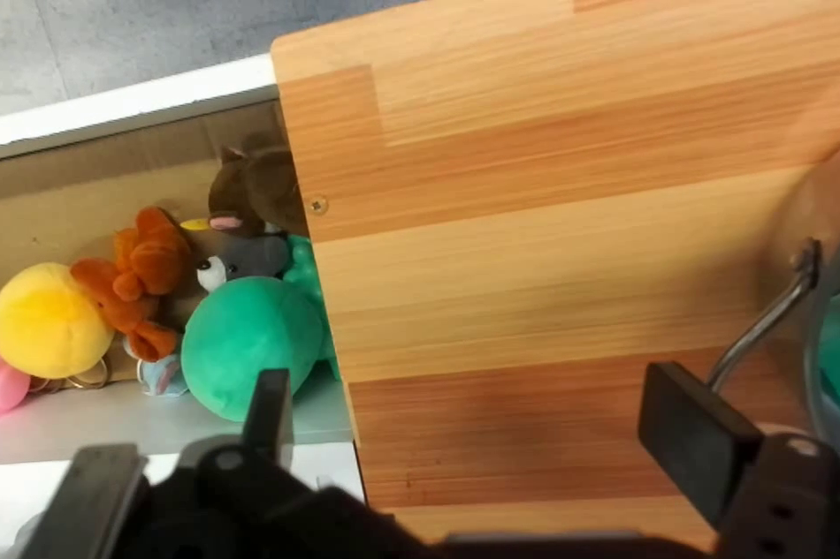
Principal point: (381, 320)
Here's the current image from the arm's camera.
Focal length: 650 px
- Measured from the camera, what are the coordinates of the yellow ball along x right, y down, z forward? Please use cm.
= (-17.6, 0.9, 35.4)
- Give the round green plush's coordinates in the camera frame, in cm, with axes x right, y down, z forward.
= (-5.6, 0.5, 30.0)
